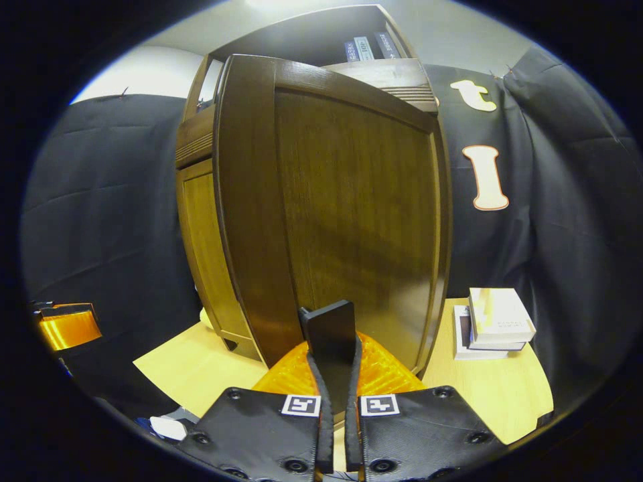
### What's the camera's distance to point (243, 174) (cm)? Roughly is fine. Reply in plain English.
It's 11 centimeters away.

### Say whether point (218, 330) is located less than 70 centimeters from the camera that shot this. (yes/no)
yes

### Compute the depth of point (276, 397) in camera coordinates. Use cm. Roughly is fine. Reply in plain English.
About 6 centimeters.

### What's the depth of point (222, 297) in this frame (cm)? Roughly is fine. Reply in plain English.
46 centimeters.

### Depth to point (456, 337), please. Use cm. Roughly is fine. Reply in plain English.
About 46 centimeters.

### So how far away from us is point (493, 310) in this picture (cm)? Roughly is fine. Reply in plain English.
Close to 42 centimeters.

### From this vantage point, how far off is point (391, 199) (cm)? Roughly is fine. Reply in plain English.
About 19 centimeters from the camera.

